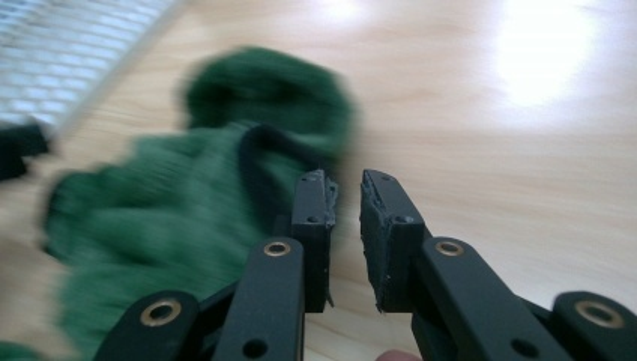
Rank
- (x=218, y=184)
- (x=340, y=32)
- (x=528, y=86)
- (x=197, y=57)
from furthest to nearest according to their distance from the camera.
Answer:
(x=197, y=57), (x=340, y=32), (x=528, y=86), (x=218, y=184)

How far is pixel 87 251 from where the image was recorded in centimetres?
16.1

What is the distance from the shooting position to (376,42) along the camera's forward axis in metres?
0.226

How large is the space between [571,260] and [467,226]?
3.5cm

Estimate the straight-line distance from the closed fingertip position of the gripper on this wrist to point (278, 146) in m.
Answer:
0.050

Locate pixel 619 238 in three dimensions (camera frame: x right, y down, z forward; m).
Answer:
(0.106, 0.020, 0.114)

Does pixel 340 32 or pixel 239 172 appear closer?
pixel 239 172

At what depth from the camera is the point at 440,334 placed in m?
0.065

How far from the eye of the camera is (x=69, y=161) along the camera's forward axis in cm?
27.1

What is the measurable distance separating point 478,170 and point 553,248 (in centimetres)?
4.3

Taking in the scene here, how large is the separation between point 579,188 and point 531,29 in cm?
10.8

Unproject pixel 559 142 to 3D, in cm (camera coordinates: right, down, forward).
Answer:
(10.5, -1.7, 14.1)

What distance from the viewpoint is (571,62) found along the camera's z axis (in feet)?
0.535

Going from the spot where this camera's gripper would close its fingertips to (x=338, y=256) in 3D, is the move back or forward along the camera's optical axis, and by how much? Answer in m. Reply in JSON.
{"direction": "forward", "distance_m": 0.030}

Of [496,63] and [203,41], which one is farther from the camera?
[203,41]

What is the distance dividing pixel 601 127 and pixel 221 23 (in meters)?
0.320

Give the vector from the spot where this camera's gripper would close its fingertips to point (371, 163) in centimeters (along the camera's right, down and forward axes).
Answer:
(1.9, -1.5, 5.6)

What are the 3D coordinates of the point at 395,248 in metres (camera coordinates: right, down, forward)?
(0.018, 0.016, 0.076)

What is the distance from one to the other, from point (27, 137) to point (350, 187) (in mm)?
186

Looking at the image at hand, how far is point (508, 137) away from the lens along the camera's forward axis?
15.1cm

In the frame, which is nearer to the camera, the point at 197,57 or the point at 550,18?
the point at 550,18

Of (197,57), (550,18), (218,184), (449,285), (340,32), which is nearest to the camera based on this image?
(449,285)

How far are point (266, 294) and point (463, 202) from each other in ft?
0.362

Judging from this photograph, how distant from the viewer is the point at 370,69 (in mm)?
211

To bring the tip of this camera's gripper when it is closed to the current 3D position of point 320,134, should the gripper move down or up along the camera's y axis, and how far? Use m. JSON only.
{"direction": "up", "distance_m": 0.030}

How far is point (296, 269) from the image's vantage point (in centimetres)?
6.2

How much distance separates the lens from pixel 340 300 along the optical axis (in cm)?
13.4
